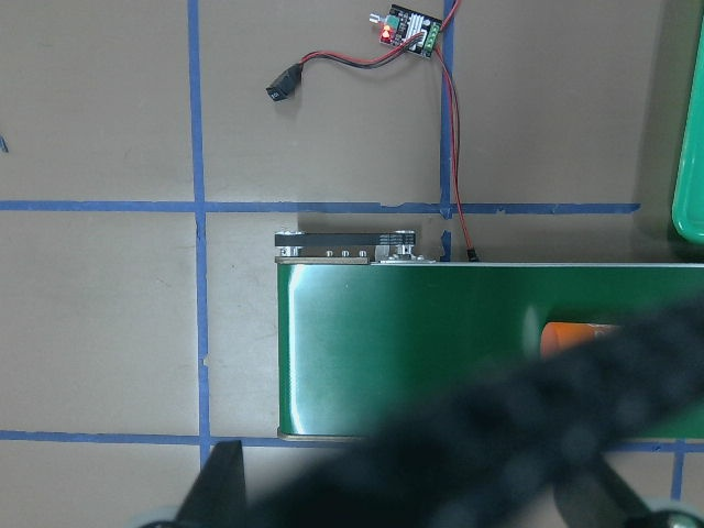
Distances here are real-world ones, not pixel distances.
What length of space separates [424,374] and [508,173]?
20.8cm

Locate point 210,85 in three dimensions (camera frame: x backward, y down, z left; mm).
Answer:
(-487, -173, 138)

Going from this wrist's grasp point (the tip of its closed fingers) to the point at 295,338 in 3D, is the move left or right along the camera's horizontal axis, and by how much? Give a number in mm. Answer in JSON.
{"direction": "left", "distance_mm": 63}

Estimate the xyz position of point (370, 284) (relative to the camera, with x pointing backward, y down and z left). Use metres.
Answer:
(-0.425, 0.015, -0.013)

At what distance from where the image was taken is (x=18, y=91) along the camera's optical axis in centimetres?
49.4

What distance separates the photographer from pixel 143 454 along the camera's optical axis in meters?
0.526

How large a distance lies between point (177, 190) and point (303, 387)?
22.8cm

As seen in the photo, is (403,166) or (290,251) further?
(403,166)

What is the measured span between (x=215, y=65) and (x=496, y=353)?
369 millimetres

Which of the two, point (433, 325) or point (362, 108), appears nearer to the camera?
point (433, 325)

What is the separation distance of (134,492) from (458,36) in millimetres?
558

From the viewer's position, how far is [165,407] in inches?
20.47

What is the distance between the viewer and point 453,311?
0.425m

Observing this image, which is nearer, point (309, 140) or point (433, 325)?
point (433, 325)

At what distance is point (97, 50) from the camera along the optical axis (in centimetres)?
48.7

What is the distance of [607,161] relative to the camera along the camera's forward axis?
0.482 m

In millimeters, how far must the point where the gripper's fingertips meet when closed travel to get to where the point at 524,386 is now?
71

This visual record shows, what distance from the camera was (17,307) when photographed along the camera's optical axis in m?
0.515

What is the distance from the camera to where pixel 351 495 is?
0.158 metres

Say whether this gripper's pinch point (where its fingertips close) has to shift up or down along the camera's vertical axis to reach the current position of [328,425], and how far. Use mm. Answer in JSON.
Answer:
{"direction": "down", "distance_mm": 79}

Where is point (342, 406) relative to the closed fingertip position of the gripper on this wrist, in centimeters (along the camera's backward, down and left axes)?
(-27.6, 6.3, 2.3)

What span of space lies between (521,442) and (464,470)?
0.026 metres

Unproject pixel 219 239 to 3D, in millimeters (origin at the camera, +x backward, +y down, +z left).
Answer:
(-501, -26, 133)

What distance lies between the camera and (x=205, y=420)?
519 millimetres

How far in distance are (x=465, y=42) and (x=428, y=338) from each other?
27.7 centimetres
